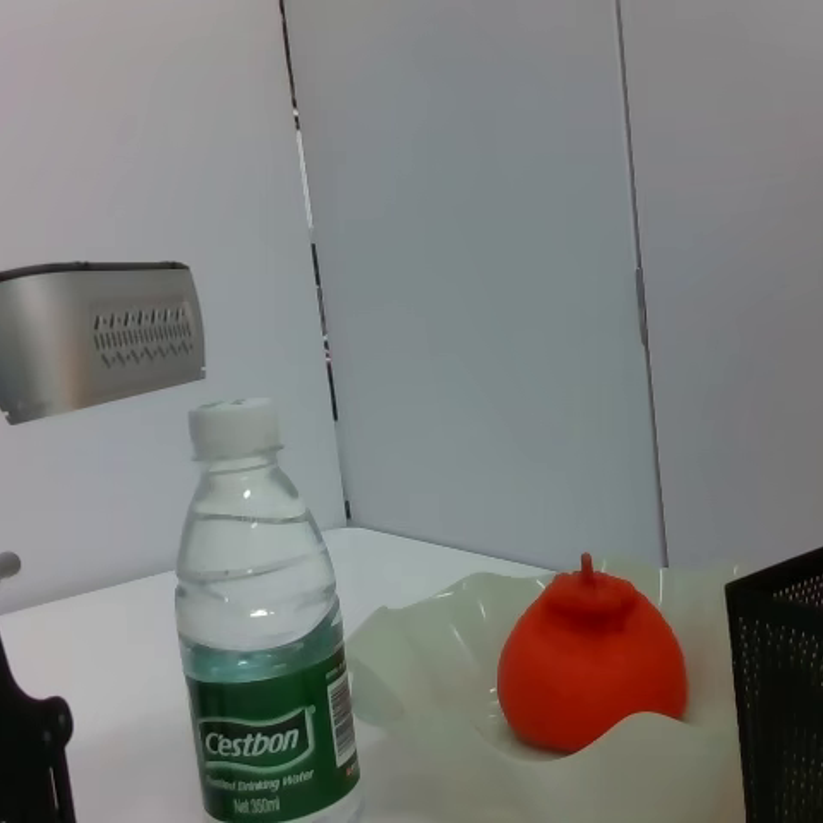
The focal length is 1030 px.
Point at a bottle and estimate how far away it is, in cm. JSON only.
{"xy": [264, 636], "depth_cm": 37.4}
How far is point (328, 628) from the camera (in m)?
0.39
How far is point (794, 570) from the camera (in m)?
0.34
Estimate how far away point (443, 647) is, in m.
0.52
